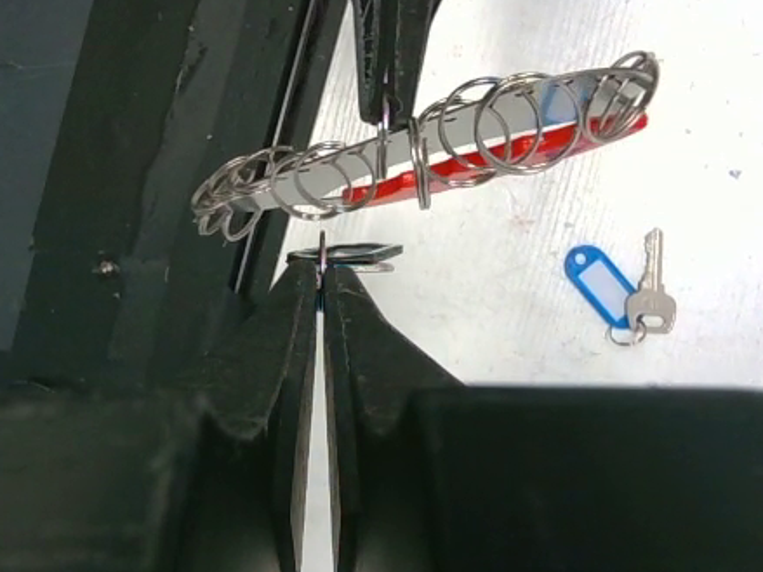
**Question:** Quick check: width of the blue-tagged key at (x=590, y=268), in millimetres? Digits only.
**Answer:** 21

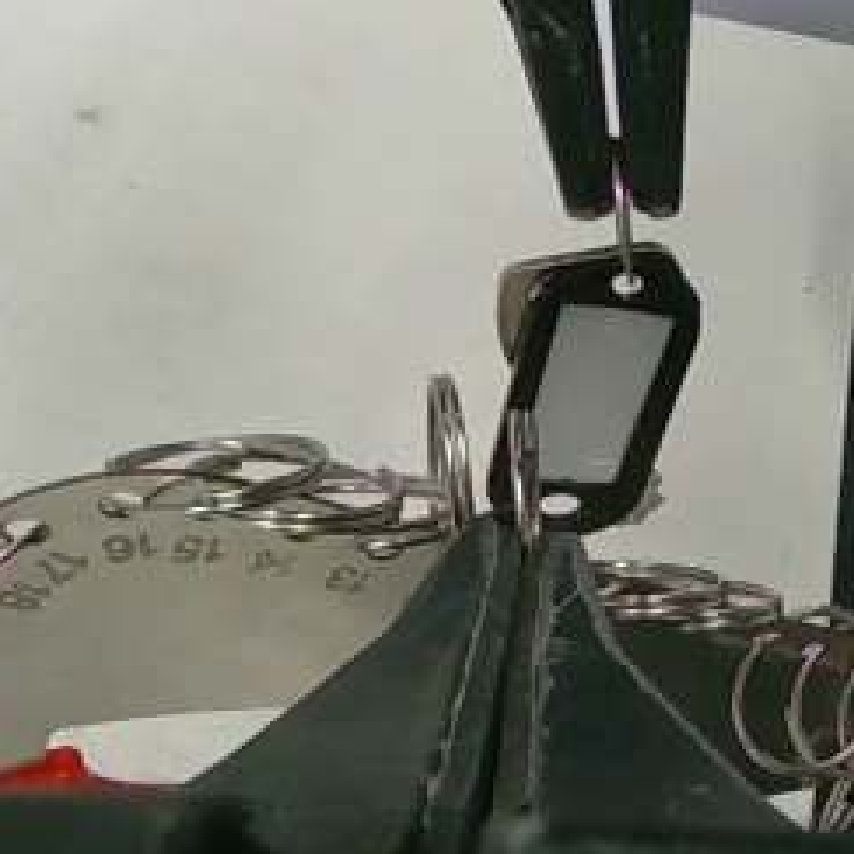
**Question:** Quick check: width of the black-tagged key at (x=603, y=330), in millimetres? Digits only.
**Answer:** 22

